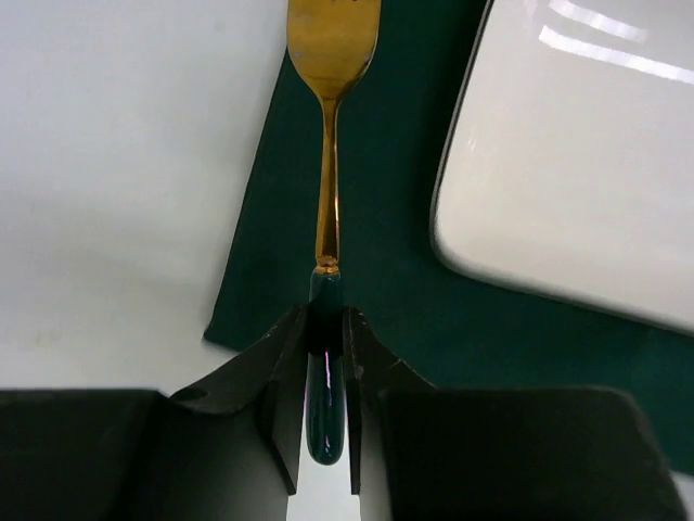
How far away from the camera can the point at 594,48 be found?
212mm

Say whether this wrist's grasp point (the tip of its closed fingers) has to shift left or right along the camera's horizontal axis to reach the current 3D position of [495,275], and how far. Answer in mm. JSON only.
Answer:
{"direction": "right", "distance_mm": 80}

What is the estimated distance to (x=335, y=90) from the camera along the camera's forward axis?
12.3 cm

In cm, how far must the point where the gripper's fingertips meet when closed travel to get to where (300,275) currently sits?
7.9

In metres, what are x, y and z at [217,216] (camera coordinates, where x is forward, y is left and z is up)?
(0.228, 0.071, 0.027)

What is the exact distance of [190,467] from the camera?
42mm

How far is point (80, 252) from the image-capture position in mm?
225

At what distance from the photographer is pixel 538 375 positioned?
23.6 cm

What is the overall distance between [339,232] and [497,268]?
0.08 meters

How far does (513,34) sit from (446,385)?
0.18m

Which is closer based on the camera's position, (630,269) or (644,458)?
(644,458)

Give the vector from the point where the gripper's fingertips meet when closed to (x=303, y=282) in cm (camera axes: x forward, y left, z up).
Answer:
(7.6, 1.9, 0.8)

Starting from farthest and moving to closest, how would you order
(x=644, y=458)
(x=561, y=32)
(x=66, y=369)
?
(x=66, y=369)
(x=561, y=32)
(x=644, y=458)

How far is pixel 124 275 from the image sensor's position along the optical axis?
0.745 ft

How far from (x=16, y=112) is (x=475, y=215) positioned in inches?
9.61

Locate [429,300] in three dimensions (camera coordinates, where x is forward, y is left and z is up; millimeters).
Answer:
(231, -43, -18)

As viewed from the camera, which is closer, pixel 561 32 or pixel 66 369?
pixel 561 32

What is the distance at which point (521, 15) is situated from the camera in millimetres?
201

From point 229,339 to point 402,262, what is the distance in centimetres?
10.1

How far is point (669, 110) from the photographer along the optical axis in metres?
0.22

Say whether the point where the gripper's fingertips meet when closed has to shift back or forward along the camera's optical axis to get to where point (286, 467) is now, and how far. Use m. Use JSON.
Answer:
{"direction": "back", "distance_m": 0.066}

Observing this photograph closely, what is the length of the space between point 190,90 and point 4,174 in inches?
4.20

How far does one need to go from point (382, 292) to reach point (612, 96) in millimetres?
157

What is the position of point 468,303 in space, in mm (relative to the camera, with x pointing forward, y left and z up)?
(232, -65, -20)

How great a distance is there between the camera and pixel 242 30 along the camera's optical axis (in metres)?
0.22

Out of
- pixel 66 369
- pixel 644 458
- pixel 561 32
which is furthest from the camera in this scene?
pixel 66 369

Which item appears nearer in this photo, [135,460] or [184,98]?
[135,460]
